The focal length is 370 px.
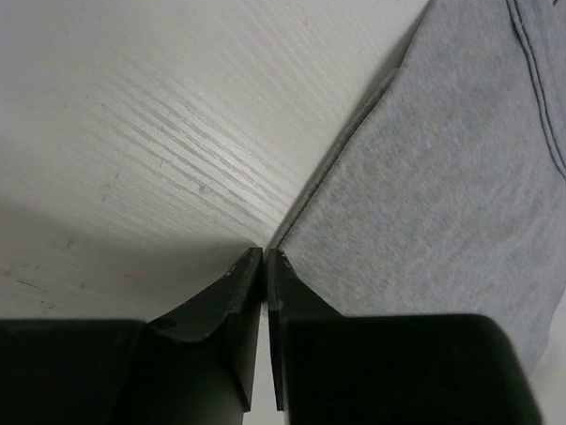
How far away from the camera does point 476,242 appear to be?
10.03 inches

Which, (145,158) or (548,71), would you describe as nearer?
(145,158)

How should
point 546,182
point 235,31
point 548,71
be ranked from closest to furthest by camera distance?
point 235,31, point 548,71, point 546,182

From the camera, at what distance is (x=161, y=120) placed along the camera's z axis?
0.395 feet

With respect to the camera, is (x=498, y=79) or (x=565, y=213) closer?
(x=498, y=79)

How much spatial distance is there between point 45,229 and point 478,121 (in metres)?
0.237

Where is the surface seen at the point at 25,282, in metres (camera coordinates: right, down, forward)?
(-0.076, 0.021, 0.105)

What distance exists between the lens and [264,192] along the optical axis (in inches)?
5.89

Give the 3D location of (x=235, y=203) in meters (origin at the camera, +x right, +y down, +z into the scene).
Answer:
(-0.019, -0.004, 0.143)

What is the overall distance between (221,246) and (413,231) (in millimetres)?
120

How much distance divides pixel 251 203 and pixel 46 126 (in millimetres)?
74

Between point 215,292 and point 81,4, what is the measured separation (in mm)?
89

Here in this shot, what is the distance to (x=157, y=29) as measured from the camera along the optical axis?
0.374 ft

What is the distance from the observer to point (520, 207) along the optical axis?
0.947ft

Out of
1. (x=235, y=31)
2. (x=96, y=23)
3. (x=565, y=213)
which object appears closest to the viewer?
(x=96, y=23)

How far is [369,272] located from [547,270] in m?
0.267

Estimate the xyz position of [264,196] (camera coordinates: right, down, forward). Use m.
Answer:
(-0.008, -0.006, 0.150)

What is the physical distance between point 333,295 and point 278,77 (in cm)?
10.6

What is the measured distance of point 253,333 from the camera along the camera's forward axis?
0.427 feet

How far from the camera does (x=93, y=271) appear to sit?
0.381 ft

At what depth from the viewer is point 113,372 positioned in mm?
31

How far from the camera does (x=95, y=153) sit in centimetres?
11.0

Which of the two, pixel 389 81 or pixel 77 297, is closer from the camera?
pixel 77 297
